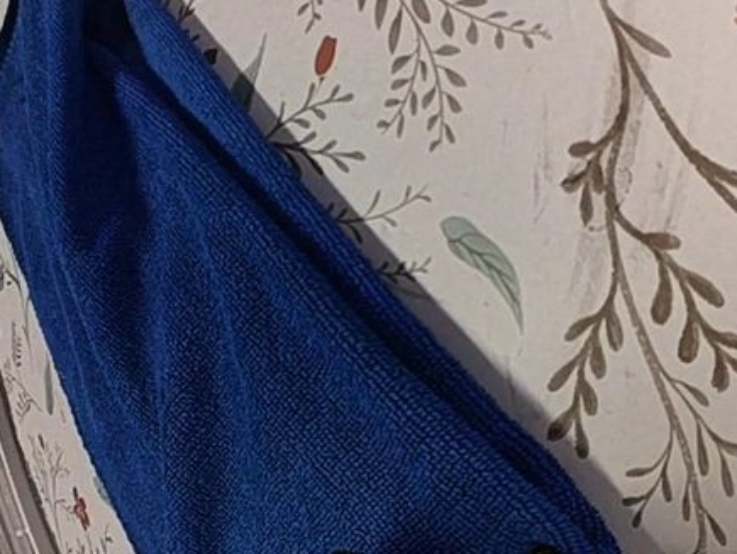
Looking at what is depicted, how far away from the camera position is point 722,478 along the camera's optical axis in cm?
7.5

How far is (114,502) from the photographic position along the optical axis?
17.7 centimetres

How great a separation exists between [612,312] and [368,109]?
2.56 inches

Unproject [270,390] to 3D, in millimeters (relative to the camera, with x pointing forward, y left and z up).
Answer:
(123, 21, -24)

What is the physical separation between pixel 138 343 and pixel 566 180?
4.68 inches

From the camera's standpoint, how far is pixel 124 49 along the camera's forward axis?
176mm

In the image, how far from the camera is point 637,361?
8.4 cm

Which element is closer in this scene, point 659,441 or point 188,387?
point 659,441

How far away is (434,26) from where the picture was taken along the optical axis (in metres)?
0.108

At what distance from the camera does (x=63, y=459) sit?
0.768ft

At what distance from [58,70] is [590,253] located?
0.589 feet

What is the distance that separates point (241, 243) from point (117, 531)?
15.0 cm

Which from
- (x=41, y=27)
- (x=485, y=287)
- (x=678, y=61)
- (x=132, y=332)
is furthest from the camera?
(x=41, y=27)

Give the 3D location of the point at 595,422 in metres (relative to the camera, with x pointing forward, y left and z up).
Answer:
(0.089, -0.037, -0.024)

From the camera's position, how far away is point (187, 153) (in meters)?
0.143

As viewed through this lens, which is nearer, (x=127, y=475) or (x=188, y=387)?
(x=188, y=387)

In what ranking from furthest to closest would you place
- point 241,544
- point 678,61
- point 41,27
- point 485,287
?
point 41,27 > point 241,544 > point 485,287 > point 678,61

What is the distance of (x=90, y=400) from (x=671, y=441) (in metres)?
0.174

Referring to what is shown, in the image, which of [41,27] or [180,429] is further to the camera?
[41,27]

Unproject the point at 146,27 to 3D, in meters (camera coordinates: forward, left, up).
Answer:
(0.167, 0.074, 0.080)

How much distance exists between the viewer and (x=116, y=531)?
0.666 feet

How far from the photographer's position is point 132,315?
0.154 meters
